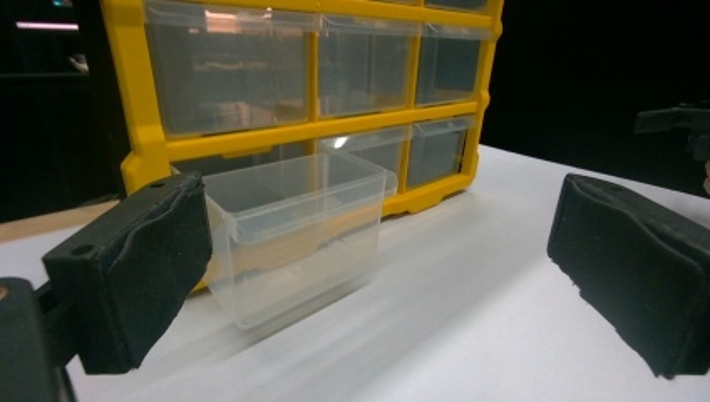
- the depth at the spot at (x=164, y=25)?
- About 8.4 inches
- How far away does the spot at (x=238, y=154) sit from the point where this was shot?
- About 10.7 inches
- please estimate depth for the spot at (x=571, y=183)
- About 3.4 inches
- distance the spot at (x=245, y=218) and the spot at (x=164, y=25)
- About 5.1 inches
